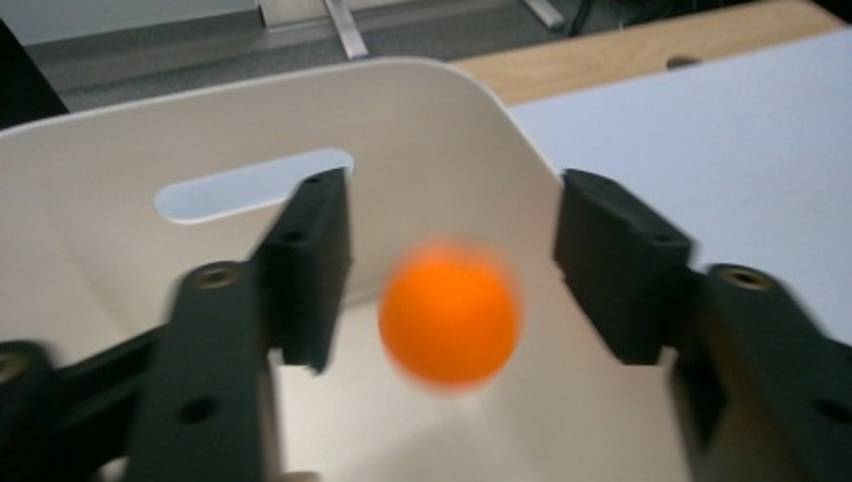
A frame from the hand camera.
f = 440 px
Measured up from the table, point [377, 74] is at 13.9 cm.
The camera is 24.3 cm above the table.
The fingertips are 15.7 cm off the table.
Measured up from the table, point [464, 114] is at 13.3 cm.
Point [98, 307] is 6.4 cm above the table.
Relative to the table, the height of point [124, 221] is 9.8 cm.
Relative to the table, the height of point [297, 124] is 12.4 cm.
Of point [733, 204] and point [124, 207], point [733, 204] is lower.
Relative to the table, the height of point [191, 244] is 7.7 cm.
